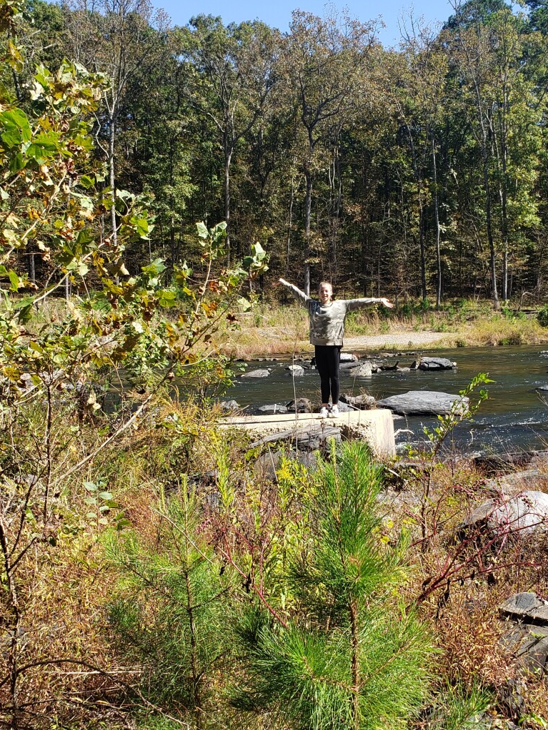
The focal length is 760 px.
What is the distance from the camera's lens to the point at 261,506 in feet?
12.4

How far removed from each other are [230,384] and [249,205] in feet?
134

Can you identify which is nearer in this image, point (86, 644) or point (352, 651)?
point (352, 651)

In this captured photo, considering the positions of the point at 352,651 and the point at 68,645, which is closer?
the point at 352,651

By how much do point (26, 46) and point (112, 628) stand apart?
14.0 feet

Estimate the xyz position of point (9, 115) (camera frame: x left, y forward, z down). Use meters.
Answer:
(1.01, 2.97, -0.96)

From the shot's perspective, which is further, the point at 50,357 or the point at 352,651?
the point at 50,357

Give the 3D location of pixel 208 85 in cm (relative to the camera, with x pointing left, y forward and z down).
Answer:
(371, 4364, -1586)

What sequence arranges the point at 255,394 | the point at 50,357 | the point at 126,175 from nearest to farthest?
1. the point at 50,357
2. the point at 255,394
3. the point at 126,175

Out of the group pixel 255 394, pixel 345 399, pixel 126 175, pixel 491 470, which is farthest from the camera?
pixel 126 175

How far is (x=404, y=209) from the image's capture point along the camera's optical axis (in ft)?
154

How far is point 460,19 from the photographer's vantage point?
45634mm

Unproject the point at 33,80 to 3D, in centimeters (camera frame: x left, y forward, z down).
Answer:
(126, 406, -149)

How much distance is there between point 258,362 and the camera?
82.1 feet

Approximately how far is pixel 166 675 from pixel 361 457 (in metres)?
1.18

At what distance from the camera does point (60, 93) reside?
3.97 m

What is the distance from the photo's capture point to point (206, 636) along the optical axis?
2.52 metres

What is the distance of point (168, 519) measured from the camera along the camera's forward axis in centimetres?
256

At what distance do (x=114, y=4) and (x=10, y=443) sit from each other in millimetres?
38281

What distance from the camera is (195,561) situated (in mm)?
2475

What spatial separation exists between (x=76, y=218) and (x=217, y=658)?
97.6 inches

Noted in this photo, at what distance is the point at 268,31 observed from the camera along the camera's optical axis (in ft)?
141

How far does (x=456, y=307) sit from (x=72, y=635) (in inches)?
1408
